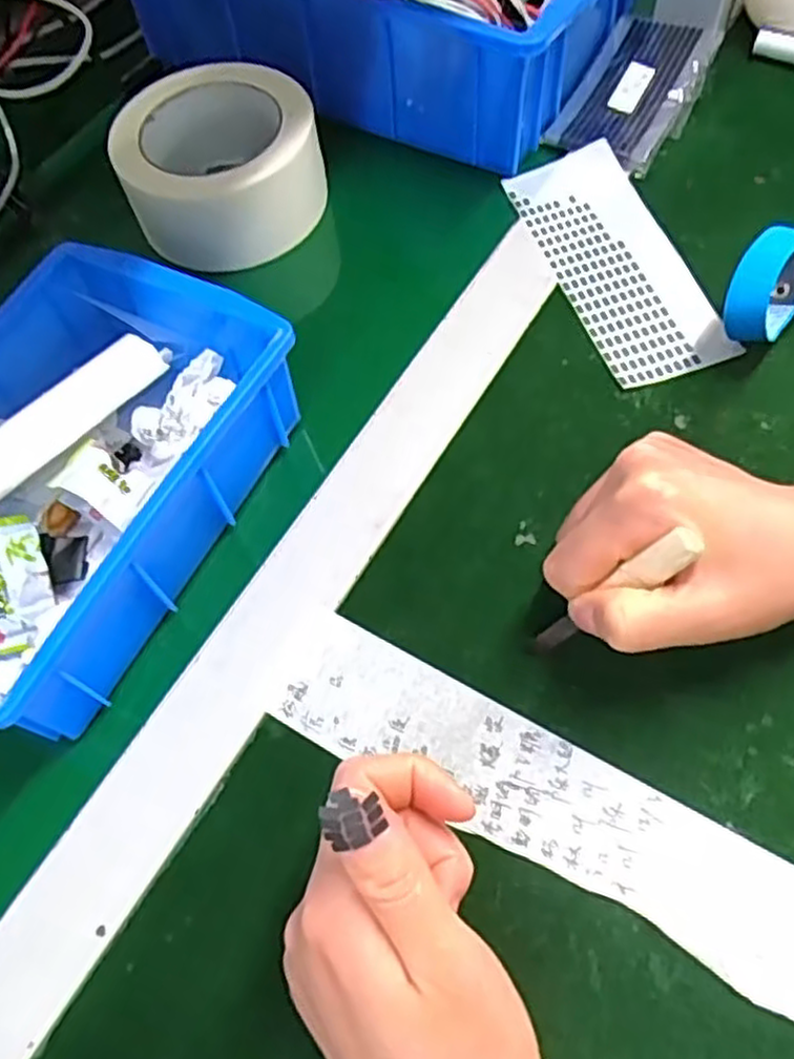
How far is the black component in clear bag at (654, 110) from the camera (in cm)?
46.0
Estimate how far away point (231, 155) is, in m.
0.407
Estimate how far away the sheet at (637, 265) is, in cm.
41.4
